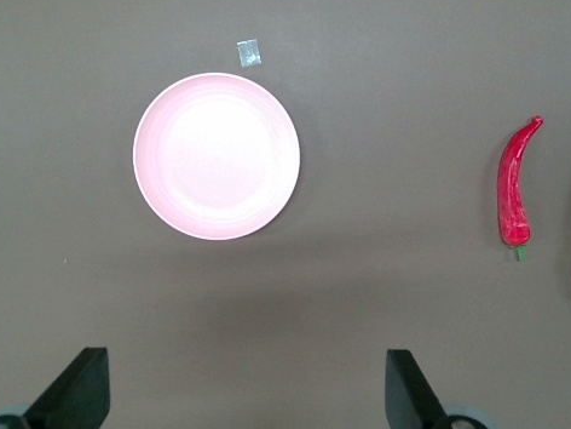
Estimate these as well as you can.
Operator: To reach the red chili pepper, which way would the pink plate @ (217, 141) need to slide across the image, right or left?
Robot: right
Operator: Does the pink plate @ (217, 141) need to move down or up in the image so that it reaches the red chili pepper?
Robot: down
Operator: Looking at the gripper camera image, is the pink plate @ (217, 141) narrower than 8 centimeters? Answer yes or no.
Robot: no
